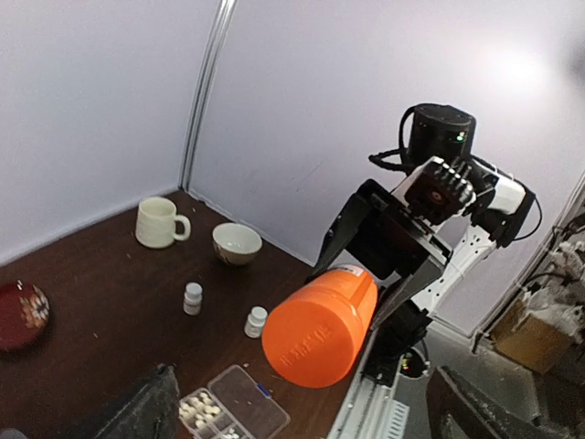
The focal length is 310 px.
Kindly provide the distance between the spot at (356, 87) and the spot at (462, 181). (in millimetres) about 587 millimetres
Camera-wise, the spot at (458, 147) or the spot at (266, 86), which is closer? the spot at (458, 147)
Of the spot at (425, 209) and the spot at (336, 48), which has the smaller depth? the spot at (425, 209)
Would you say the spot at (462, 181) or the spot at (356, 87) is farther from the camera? the spot at (356, 87)
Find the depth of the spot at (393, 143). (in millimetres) about 680 millimetres
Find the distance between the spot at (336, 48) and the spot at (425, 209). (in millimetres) about 614 millimetres
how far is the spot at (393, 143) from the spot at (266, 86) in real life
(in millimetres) about 369 millimetres
